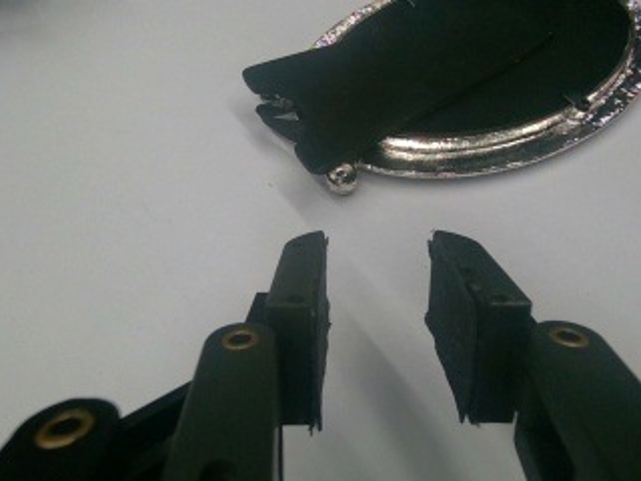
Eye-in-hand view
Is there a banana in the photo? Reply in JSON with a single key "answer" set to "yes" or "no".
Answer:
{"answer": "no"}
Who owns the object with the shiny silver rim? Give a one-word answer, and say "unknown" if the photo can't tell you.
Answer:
Unknown
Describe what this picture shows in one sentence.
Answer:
Two black gripper jaws are held open over a pale surface, near an oval object with a shiny silver rim and a black back.
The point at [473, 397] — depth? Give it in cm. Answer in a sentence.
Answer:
In this image, the depth of the point at [473, 397] is roughly 7.4 centimeters.
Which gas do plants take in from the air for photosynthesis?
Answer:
Carbon dioxide
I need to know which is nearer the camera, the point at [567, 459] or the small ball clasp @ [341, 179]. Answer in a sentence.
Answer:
Of the point at [567, 459] and the small ball clasp @ [341, 179], the camera is closer to the point at [567, 459].
